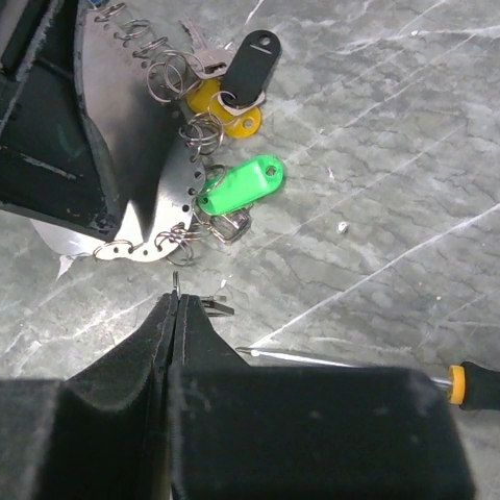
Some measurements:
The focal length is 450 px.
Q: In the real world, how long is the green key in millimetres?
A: 51
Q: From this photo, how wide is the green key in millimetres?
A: 21
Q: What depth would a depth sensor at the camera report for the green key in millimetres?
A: 242
